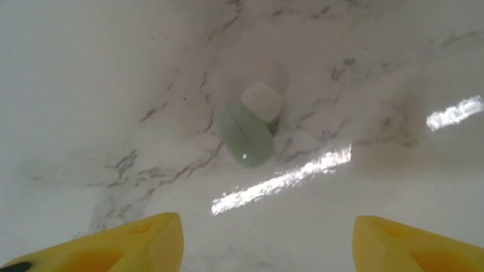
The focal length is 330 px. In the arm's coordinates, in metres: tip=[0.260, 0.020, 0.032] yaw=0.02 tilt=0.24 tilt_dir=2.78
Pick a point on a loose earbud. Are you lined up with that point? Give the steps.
Loose earbud: at (245, 135)
Where the gripper would land: (282, 181)
Gap right in the image ≈ -0.013 m
Gap up in the image ≈ 0.016 m
Image right, in the arm's axes = (cos(yaw), sin(yaw)) = (cos(0.02), sin(0.02)) = (1.000, 0.020)
Image up, in the arm's axes = (-sin(yaw), cos(yaw)) = (-0.020, 1.000)
Move = gap right × image right + gap up × image up = -0.013 × (1.000, 0.020) + 0.016 × (-0.020, 1.000) = (-0.013, 0.016) m
Target = tip + move = (0.260, 0.020) + (-0.013, 0.016) = (0.247, 0.036) m
Length of the move = √((-0.013)² + 0.016²) = 0.021 m
Lined up (within 0.02 m)? 0.021 ≥ 0.02, so no
